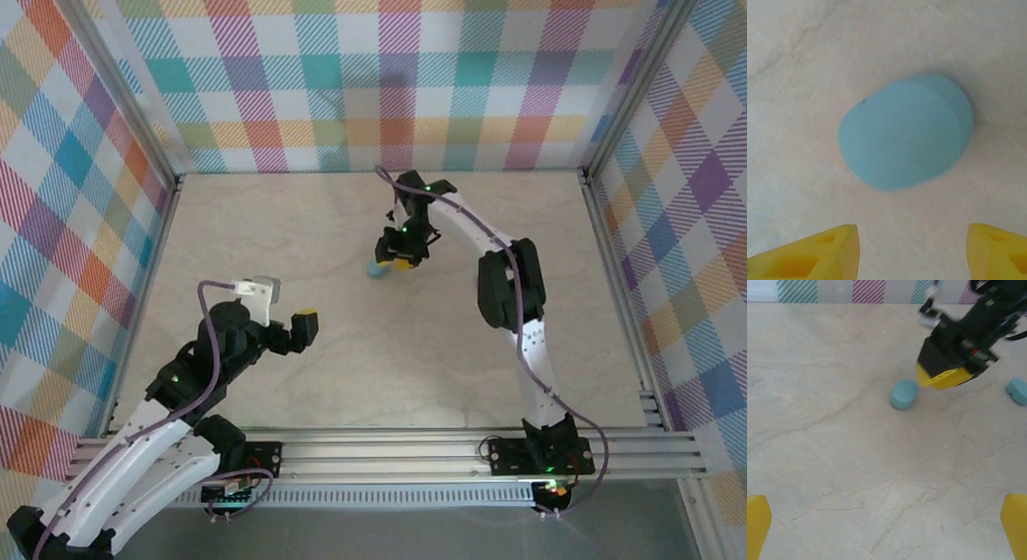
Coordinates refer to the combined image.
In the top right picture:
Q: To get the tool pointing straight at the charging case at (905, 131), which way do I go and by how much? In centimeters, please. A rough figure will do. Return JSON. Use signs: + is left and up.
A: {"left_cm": 0, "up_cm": 3}
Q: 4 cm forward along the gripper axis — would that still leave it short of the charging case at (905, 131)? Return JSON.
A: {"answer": false}
